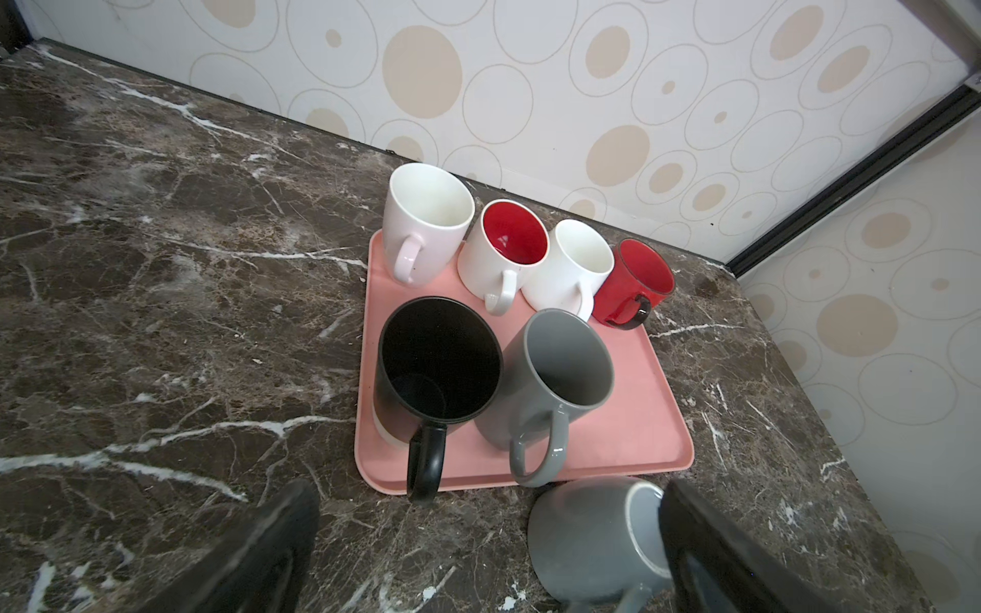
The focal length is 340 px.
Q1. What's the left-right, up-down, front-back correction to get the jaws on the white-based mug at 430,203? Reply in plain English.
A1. Travel 5.3 centimeters left, 1.9 centimeters up and 30.1 centimeters forward.

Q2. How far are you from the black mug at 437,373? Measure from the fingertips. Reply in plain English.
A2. 22.0 centimeters.

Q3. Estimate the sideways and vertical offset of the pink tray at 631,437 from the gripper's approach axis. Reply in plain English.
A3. To line the gripper up with the pink tray at 631,437 in its own frame, it should move 16.9 centimeters right and 21.0 centimeters down.

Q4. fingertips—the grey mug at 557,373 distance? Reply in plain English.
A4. It measures 22.8 centimeters.

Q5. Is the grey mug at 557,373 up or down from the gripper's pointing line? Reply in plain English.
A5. For pointing at the grey mug at 557,373, the required vertical shift in the gripper's frame is down.

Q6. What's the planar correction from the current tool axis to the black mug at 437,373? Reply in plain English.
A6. In the gripper's frame, pointing the fingers straight at the black mug at 437,373 calls for a shift of 4.1 centimeters left and 10.2 centimeters down.

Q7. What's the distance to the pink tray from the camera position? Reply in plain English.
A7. Its depth is about 38.9 centimeters.

